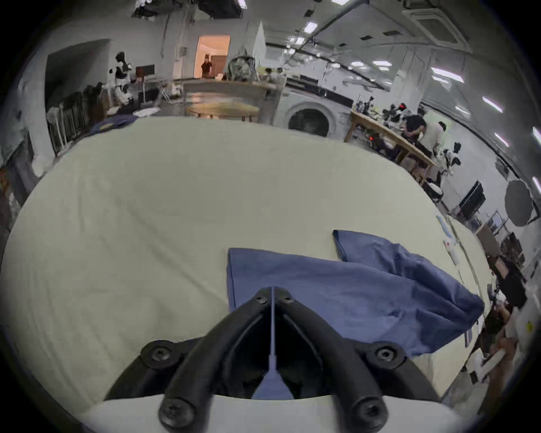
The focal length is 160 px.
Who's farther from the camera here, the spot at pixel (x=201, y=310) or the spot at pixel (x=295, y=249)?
spot at pixel (x=295, y=249)
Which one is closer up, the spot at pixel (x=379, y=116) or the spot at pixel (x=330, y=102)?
spot at pixel (x=330, y=102)
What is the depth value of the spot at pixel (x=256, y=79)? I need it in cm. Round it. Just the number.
103
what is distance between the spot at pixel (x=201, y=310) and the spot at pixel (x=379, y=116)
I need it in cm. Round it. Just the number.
661
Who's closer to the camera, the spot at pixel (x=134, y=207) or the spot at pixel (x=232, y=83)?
spot at pixel (x=134, y=207)
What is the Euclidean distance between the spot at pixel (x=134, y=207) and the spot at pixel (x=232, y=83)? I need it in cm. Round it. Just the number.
123
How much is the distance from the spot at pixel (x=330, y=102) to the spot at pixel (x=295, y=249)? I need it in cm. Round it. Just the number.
125
